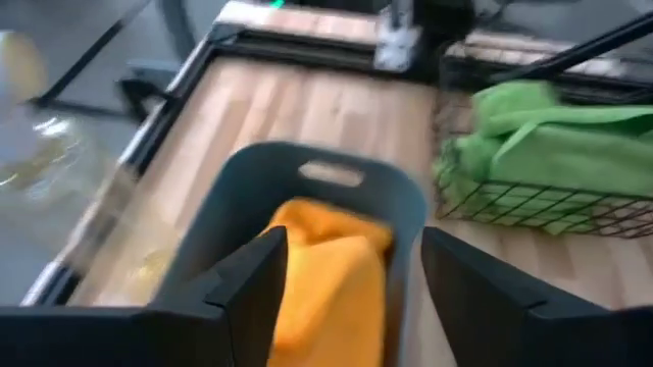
Operator: How far do the arm's fingertips sit from the green towel at 545,143? [mm] Roughly is fine.
Robot: Around 334 mm
Operator: How far is the orange towel at 330,320 from me, looking through this camera? [mm] Roughly is fine.
Robot: Around 256 mm
Operator: By how much, and which way, is the orange towel at 330,320 off to the side of the gripper? [mm] Roughly is fine.
Robot: 10 mm left
